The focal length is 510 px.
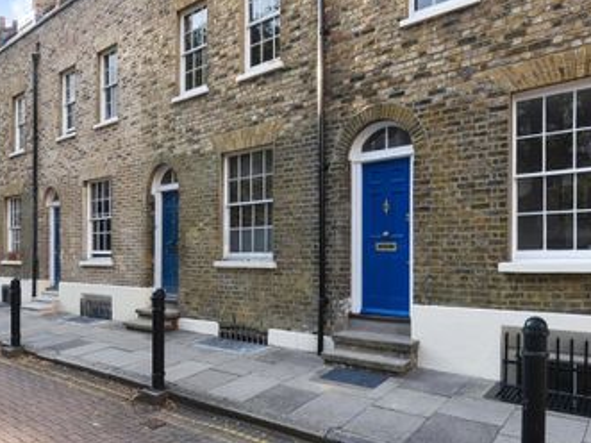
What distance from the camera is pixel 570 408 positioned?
532cm

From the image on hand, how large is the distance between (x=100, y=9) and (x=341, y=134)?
8232mm

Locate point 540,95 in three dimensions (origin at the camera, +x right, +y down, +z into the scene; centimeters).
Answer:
(291, -150, 593)

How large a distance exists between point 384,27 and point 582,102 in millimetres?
2827

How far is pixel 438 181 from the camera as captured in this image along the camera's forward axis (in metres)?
6.57

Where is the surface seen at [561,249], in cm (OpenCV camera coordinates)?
(311, 31, 590)

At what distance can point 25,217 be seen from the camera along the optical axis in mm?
14840

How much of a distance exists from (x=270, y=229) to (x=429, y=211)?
3028mm

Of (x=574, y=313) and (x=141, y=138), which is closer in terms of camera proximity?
(x=574, y=313)

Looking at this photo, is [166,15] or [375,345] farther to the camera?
[166,15]

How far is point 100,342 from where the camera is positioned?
363 inches

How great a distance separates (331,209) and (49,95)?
1024 centimetres

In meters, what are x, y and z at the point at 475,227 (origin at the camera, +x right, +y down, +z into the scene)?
(2.25, 0.07, 6.29)

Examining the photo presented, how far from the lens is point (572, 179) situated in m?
5.80

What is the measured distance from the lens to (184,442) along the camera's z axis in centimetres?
494

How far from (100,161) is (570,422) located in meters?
10.7

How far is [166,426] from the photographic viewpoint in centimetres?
537

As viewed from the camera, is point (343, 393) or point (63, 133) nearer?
point (343, 393)

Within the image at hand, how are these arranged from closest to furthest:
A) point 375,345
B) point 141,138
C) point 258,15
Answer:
point 375,345 → point 258,15 → point 141,138

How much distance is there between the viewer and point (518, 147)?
613 centimetres

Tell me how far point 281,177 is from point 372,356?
10.4ft

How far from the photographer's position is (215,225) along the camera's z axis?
9398 millimetres

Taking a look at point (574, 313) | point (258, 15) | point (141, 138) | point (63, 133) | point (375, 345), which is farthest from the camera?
point (63, 133)
